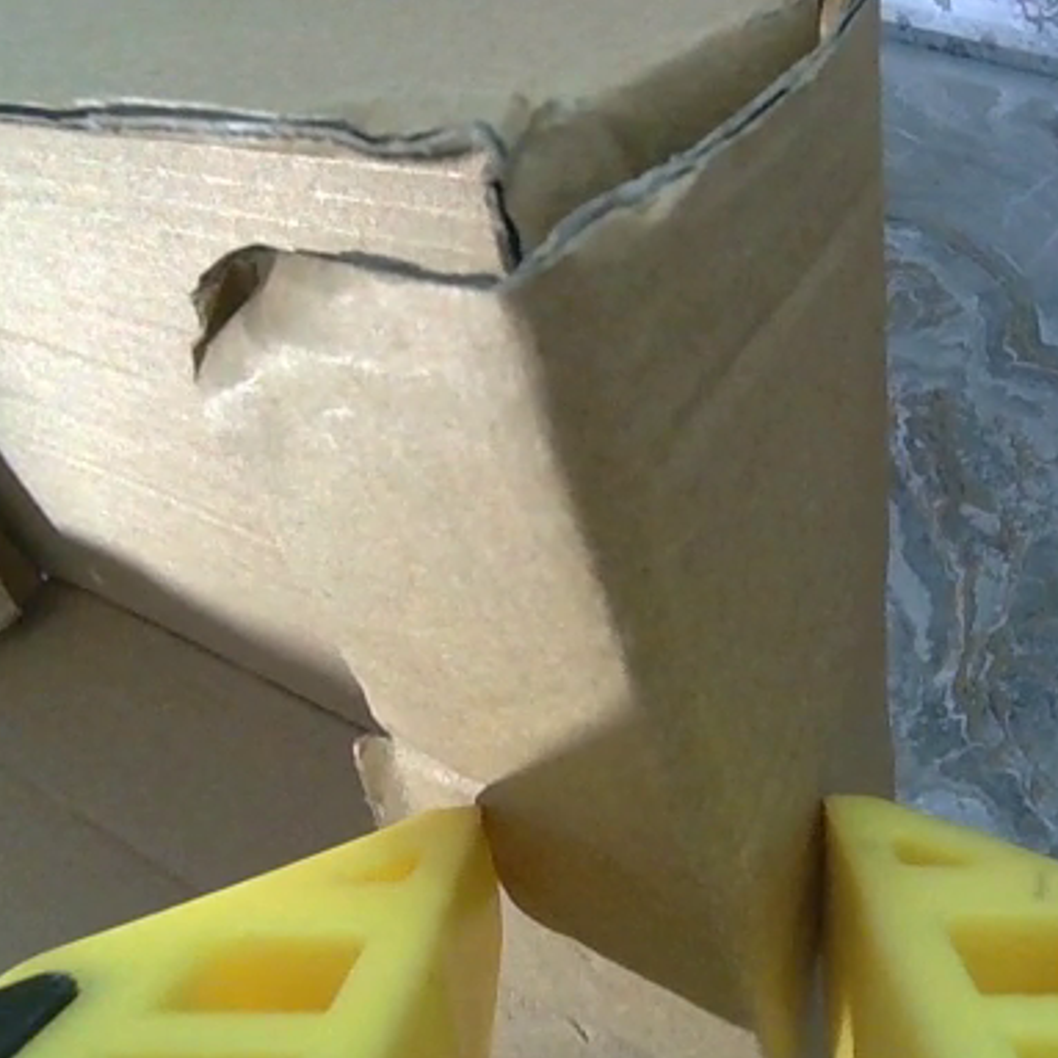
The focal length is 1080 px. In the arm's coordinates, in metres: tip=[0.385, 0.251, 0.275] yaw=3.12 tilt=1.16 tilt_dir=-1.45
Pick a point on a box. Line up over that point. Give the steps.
Box: at (672, 620)
Where the gripper would land: (656, 859)
Offset right in the picture ≈ 0.013 m
Offset up in the picture ≈ 0.001 m
Picture right, in the arm's axes = (cos(yaw), sin(yaw)) = (cos(3.12), sin(3.12)) = (-1.000, 0.022)
Picture up, in the arm's axes = (-sin(yaw), cos(yaw)) = (-0.022, -1.000)
Move = offset right × picture right + offset up × picture up = 0.013 × (-1.000, 0.022) + 0.001 × (-0.022, -1.000) = (-0.013, -0.001) m
New position = tip + move = (0.385, 0.251) + (-0.013, -0.001) = (0.372, 0.250) m
Distance to move = √((-0.013)² + (-0.001)²) = 0.013 m
Lined up to begin with (within 0.02 m)? 0.013 < 0.02, so yes
